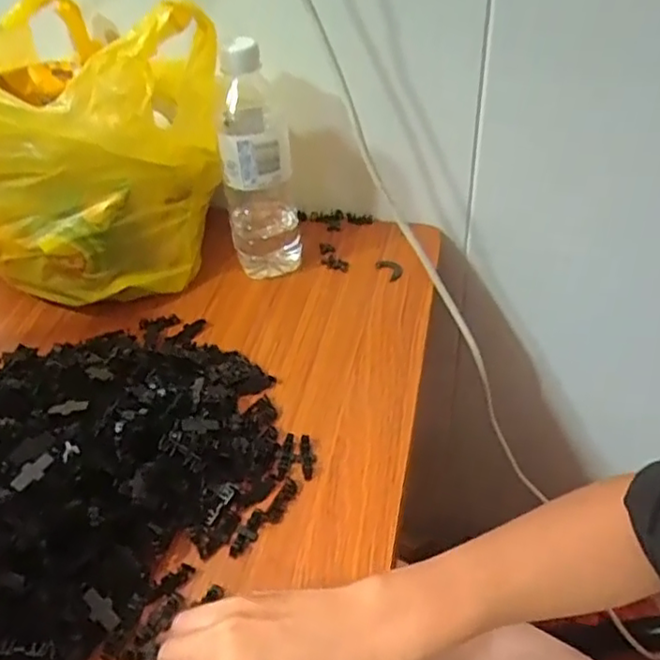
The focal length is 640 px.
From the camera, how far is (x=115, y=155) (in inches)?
20.38

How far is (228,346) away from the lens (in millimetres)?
558

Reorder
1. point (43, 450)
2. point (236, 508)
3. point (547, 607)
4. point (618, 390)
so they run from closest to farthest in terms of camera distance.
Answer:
point (547, 607) < point (43, 450) < point (236, 508) < point (618, 390)

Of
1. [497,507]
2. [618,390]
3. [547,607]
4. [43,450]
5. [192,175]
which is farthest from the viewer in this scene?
[497,507]

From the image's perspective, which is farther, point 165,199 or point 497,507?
point 497,507

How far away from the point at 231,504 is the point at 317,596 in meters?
0.125

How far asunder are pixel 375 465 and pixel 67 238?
0.327 metres

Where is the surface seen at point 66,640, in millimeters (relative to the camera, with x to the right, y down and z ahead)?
(-149, 175, 359)

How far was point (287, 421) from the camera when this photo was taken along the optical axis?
0.485 m

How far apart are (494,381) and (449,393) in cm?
10.1

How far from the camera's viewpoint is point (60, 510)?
385mm

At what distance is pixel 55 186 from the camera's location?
1.753 feet

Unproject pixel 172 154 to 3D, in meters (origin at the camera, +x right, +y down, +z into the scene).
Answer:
(-0.138, -0.154, 0.557)

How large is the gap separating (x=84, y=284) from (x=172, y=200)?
0.111 metres

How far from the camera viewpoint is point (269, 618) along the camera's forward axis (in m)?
0.308

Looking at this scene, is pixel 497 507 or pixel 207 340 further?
pixel 497 507

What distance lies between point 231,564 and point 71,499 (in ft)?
0.353

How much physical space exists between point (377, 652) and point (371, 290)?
359 mm

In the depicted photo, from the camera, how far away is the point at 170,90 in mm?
563

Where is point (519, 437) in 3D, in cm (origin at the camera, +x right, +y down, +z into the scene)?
(26.7, 15.1, 89.3)

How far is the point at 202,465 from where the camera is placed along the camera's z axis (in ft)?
1.383

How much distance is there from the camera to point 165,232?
59.4 cm
